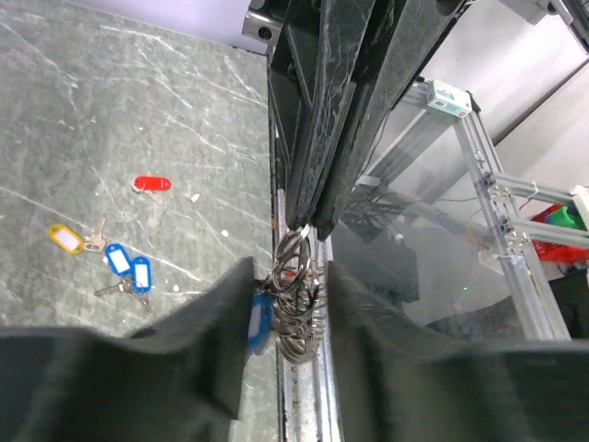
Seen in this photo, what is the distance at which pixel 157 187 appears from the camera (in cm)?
52.5

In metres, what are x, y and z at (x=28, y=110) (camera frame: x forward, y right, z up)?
(0.513, -0.382, 0.163)

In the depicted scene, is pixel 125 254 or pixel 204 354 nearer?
pixel 204 354

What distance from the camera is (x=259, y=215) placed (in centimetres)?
56.7

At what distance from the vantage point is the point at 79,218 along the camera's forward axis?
46.7cm

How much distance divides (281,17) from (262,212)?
425mm

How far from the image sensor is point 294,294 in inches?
5.45

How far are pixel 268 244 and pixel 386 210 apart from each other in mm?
502

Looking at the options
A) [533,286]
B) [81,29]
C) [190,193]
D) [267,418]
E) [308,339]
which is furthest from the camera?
[533,286]

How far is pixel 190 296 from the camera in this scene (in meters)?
0.471

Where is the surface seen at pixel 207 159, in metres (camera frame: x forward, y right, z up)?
(0.581, -0.139, 0.102)

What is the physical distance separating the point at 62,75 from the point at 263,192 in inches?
14.35

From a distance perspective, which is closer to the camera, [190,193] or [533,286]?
[190,193]

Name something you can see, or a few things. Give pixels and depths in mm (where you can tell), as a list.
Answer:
- yellow-tagged key (66,238): 447 mm
- table (111,100): 570 mm
- blue tag (260,324)
- red-tagged key (152,184): 525 mm

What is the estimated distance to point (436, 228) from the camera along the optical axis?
0.823 metres

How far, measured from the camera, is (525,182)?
84.2 centimetres

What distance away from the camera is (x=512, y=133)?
1.286m

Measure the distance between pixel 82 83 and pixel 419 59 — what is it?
615mm
